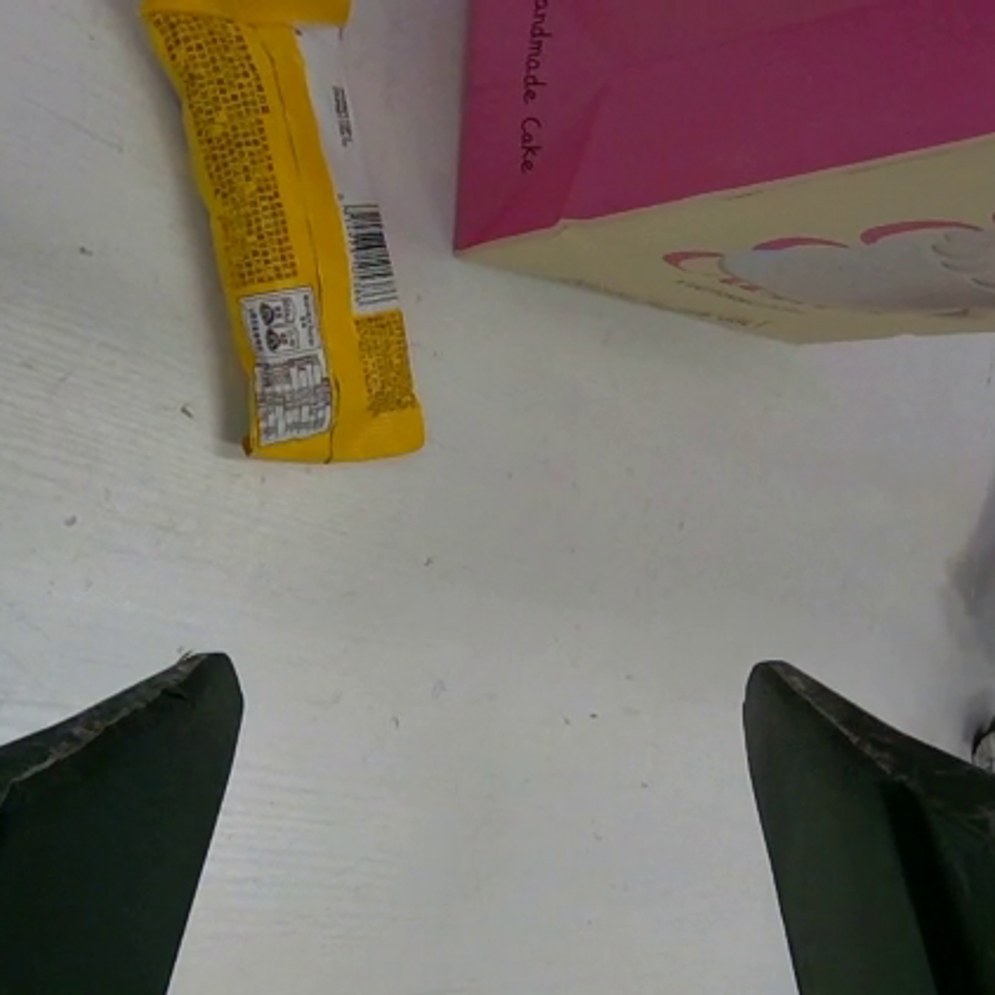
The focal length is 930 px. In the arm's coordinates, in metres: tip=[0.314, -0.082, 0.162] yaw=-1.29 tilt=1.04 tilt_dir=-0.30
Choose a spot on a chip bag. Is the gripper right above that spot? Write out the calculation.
Chip bag: at (251, 64)
Going straight down, the gripper lands at: (146, 606)
Error right in the picture ≈ 0.021 m
Error up in the picture ≈ 0.143 m
Picture right, in the arm's axes = (cos(yaw), sin(yaw)) = (cos(-1.29), sin(-1.29)) = (0.277, -0.961)
Picture up, in the arm's axes = (-sin(yaw), cos(yaw)) = (0.961, 0.277)
Move = error right × picture right + error up × picture up = 0.021 × (0.277, -0.961) + 0.143 × (0.961, 0.277) = (0.143, 0.019) m
Target = tip + move = (0.314, -0.082) + (0.143, 0.019) = (0.457, -0.063) m
Length of the move = √(0.143² + 0.019²) = 0.144 m
Lined up (within 0.02 m)? 0.144 ≥ 0.02, so no
